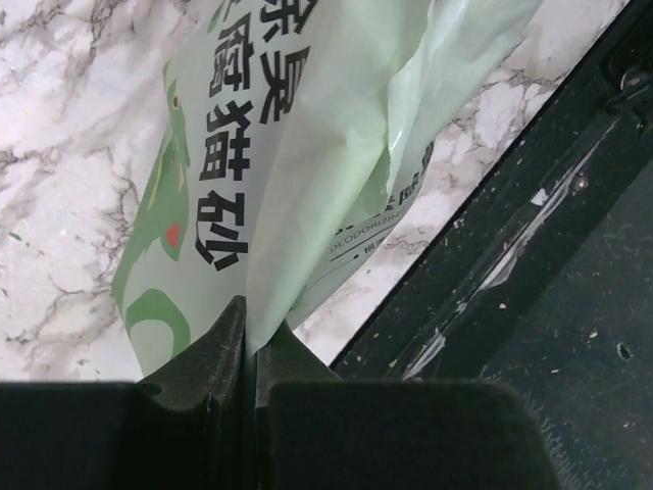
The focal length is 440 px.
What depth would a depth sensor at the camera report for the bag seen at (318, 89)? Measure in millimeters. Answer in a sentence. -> The depth at the bag is 99 mm.
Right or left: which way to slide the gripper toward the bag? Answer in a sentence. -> Compared with the jaws, the bag is off to the right.
